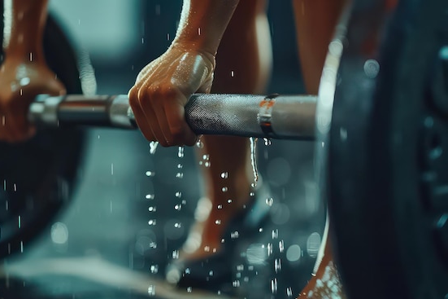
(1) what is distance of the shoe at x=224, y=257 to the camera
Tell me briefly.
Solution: It's roughly 1.67 m from the lens.
